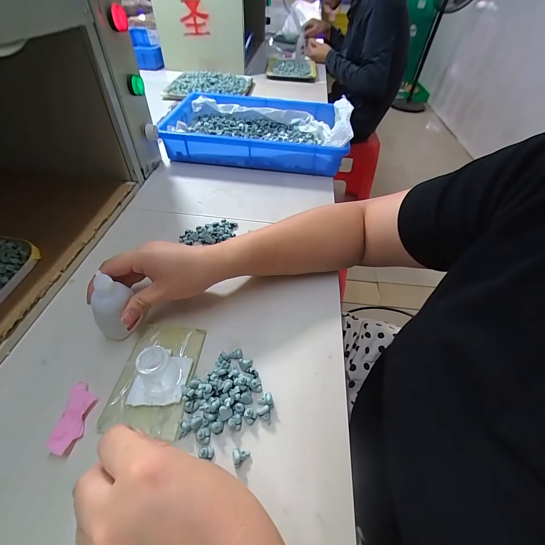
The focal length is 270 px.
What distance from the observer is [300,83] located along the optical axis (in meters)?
1.013

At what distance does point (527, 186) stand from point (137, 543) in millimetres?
312

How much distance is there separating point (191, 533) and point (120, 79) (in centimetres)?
53.3

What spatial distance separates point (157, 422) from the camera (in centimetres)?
24.2

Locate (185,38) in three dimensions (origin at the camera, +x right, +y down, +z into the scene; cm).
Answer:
(-31.6, -85.7, 100.5)

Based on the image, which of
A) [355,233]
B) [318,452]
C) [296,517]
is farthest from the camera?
[355,233]

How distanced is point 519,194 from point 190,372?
31.2 cm

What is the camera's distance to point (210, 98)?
0.663 meters

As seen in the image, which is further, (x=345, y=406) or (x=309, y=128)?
(x=309, y=128)

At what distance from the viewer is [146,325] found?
0.306 m

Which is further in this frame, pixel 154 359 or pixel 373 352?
pixel 373 352

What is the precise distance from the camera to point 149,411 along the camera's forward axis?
247mm

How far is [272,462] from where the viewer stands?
230mm

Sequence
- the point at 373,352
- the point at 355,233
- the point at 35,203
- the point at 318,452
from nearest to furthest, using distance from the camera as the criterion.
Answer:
the point at 318,452
the point at 355,233
the point at 373,352
the point at 35,203

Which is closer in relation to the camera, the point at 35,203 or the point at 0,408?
the point at 0,408

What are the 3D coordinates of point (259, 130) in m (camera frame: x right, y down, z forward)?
(-0.031, -0.346, 0.667)

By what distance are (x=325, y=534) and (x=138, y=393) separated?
188 mm

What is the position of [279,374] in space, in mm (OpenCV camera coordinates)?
(7, 103, 277)

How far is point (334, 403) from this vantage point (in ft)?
0.857

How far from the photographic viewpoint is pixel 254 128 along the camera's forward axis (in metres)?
0.661

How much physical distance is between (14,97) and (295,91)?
0.910 metres

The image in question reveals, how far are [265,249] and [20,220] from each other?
0.504 metres

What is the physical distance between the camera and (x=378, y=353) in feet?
1.421
